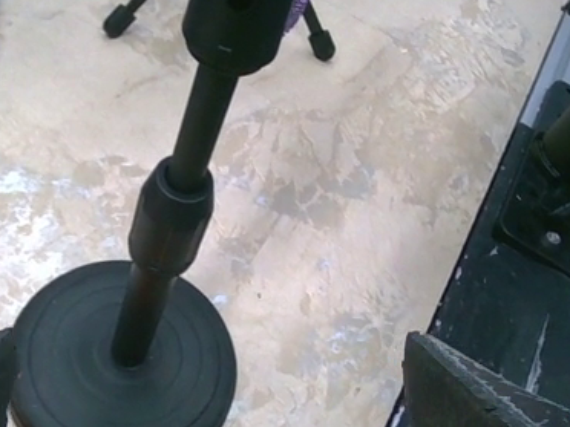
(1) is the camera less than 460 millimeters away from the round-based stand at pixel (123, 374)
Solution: Yes.
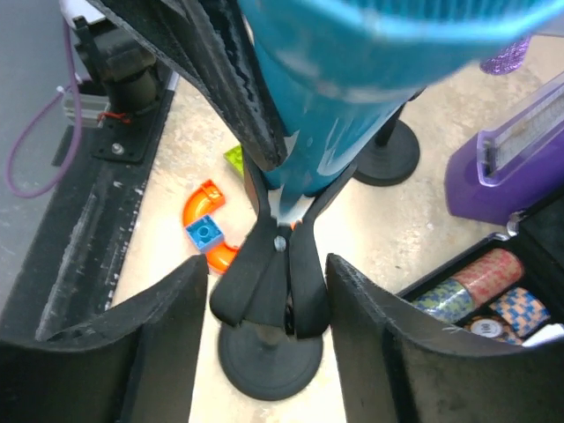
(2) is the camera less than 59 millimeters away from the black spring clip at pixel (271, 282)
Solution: No.
